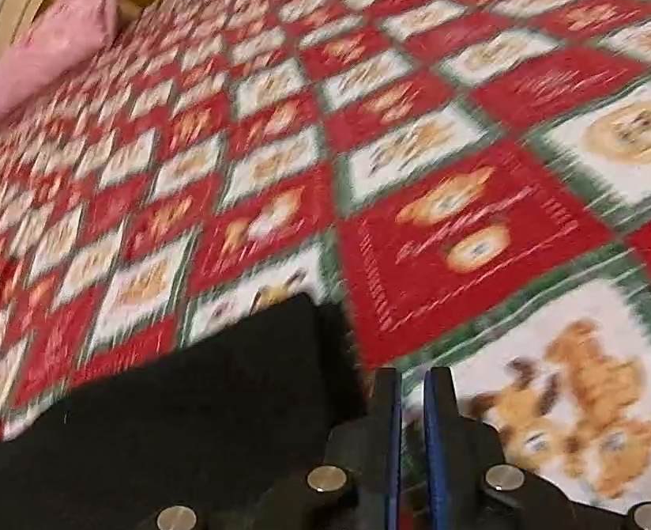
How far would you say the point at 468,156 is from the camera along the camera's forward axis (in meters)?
0.235

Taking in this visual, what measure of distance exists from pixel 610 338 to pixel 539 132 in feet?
0.438

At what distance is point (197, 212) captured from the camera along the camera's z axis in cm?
37.1

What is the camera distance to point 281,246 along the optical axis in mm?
259

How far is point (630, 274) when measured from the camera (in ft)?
0.445

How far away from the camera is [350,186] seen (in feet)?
0.910

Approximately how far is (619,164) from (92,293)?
369 millimetres

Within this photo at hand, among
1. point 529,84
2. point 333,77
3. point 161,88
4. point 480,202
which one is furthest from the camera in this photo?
point 161,88

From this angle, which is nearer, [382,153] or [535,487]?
[535,487]

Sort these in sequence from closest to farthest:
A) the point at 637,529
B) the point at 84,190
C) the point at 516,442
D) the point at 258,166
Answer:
the point at 637,529 → the point at 516,442 → the point at 258,166 → the point at 84,190

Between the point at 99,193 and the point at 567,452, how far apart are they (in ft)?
1.812

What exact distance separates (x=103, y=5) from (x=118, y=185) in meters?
1.346

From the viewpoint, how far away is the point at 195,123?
0.540 meters

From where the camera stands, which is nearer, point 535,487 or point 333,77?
point 535,487

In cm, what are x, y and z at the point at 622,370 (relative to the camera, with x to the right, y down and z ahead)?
(8.3, 3.1, 11.8)

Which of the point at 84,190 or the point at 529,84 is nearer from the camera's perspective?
the point at 529,84

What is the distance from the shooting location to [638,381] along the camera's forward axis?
4.44 inches

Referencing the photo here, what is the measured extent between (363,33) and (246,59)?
188 mm

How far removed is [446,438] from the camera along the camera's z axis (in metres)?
0.091

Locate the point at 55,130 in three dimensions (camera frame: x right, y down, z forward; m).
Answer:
(-0.599, -0.280, 0.917)

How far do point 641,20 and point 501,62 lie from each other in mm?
122

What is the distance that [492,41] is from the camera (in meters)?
0.369

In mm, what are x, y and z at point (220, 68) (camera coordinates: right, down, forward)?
(-159, -280, 656)
